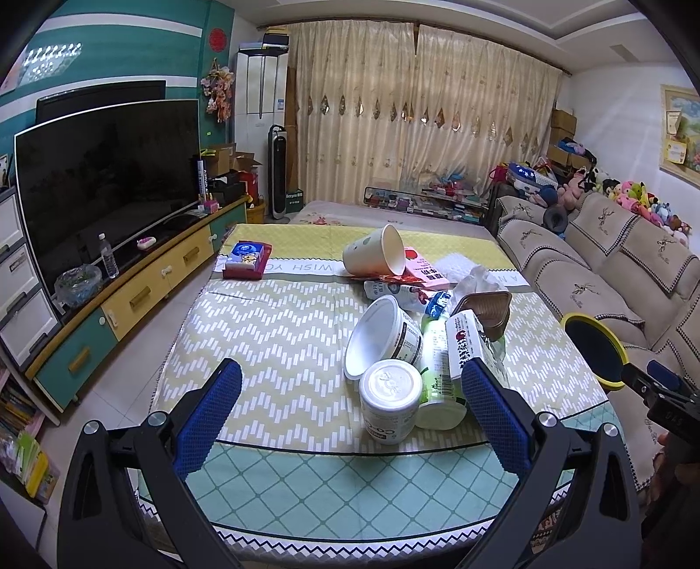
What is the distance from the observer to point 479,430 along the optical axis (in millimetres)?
226

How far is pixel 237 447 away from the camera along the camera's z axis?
20.1 cm

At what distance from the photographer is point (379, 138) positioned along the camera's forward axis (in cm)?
254.3

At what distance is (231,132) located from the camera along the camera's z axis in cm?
212.3

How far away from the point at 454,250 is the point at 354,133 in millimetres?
2519

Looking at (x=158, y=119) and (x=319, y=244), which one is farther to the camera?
(x=158, y=119)

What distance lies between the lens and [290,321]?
0.352 meters

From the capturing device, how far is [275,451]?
20.5 centimetres

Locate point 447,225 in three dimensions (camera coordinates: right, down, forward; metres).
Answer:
(0.913, -0.578, 2.278)

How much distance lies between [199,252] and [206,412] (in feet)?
6.029

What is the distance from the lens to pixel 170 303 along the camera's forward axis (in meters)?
1.421

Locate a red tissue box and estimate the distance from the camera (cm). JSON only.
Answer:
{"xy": [247, 261], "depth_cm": 42.0}

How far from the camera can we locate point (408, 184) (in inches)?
107.56

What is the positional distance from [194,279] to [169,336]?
55.6cm

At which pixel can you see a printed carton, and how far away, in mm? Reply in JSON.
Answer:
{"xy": [470, 346], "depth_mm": 207}

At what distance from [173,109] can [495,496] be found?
2202mm

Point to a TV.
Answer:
[105, 184]

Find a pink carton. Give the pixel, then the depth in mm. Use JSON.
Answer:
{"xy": [427, 269], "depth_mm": 419}

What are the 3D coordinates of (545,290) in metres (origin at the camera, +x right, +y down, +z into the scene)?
(1.112, 0.011, 1.208)

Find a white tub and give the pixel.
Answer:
[383, 335]

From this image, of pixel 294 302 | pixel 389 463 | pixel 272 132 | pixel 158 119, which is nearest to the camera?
pixel 389 463

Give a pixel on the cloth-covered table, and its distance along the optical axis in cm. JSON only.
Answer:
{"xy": [271, 333], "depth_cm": 33.0}

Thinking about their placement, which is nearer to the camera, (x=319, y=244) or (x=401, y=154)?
(x=319, y=244)
